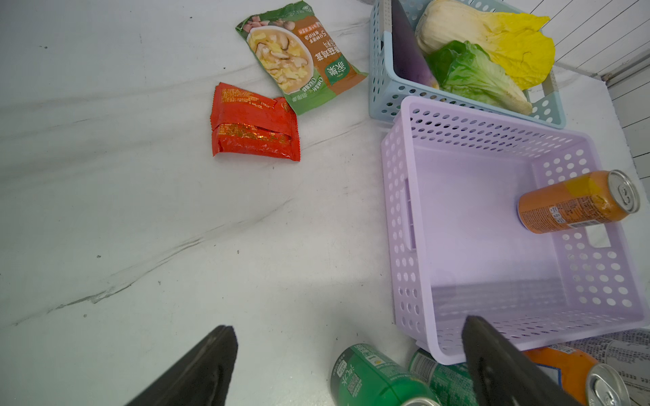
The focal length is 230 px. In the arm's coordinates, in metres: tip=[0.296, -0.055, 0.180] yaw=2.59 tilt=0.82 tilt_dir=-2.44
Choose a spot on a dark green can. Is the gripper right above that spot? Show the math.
Dark green can: at (369, 379)
Where the gripper would land: (285, 299)
Offset right in the picture ≈ 0.062 m
Offset up in the picture ≈ -0.053 m
Picture right, in the arm's axes = (cos(yaw), sin(yaw)) = (cos(2.59), sin(2.59)) = (-0.852, 0.524)
Picture up, in the arm's axes = (-sin(yaw), cos(yaw)) = (-0.524, -0.852)
Move = offset right × picture right + offset up × picture up = 0.062 × (-0.852, 0.524) + (-0.053) × (-0.524, -0.852) = (-0.025, 0.078) m
New position = tip + move = (0.296, -0.055) + (-0.025, 0.078) = (0.271, 0.023) m
Distance to move = √((-0.025)² + 0.078²) = 0.082 m
Lined up (within 0.02 m)? 0.082 ≥ 0.02, so no
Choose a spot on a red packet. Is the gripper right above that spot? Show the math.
Red packet: at (254, 121)
Where the gripper would land: (285, 299)
Offset right in the picture ≈ -0.049 m
Offset up in the picture ≈ 0.179 m
Picture right, in the arm's axes = (cos(yaw), sin(yaw)) = (cos(2.59), sin(2.59)) = (-0.852, 0.524)
Picture up, in the arm's axes = (-sin(yaw), cos(yaw)) = (-0.524, -0.852)
Move = offset right × picture right + offset up × picture up = -0.049 × (-0.852, 0.524) + 0.179 × (-0.524, -0.852) = (-0.052, -0.178) m
New position = tip + move = (0.296, -0.055) + (-0.052, -0.178) = (0.244, -0.233) m
Distance to move = √((-0.052)² + (-0.178)²) = 0.185 m
Lined up (within 0.02 m)? 0.185 ≥ 0.02, so no
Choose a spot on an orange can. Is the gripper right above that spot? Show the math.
Orange can: at (597, 198)
Where the gripper would land: (285, 299)
Offset right in the picture ≈ 0.350 m
Offset up in the picture ≈ 0.106 m
Picture right, in the arm's axes = (cos(yaw), sin(yaw)) = (cos(2.59), sin(2.59)) = (-0.852, 0.524)
Picture up, in the arm's axes = (-sin(yaw), cos(yaw)) = (-0.524, -0.852)
Move = offset right × picture right + offset up × picture up = 0.350 × (-0.852, 0.524) + 0.106 × (-0.524, -0.852) = (-0.354, 0.093) m
New position = tip + move = (0.296, -0.055) + (-0.354, 0.093) = (-0.058, 0.038) m
Distance to move = √((-0.354)² + 0.093²) = 0.366 m
Lined up (within 0.02 m)? 0.366 ≥ 0.02, so no
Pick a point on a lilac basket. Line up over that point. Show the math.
Lilac basket: at (554, 289)
Where the gripper would land: (285, 299)
Offset right in the picture ≈ 0.407 m
Offset up in the picture ≈ 0.004 m
Picture right, in the arm's axes = (cos(yaw), sin(yaw)) = (cos(2.59), sin(2.59)) = (-0.852, 0.524)
Picture up, in the arm's axes = (-sin(yaw), cos(yaw)) = (-0.524, -0.852)
Move = offset right × picture right + offset up × picture up = 0.407 × (-0.852, 0.524) + 0.004 × (-0.524, -0.852) = (-0.349, 0.210) m
New position = tip + move = (0.296, -0.055) + (-0.349, 0.210) = (-0.053, 0.155) m
Distance to move = √((-0.349)² + 0.210²) = 0.407 m
Lined up before moving (within 0.02 m)? 0.407 ≥ 0.02, so no
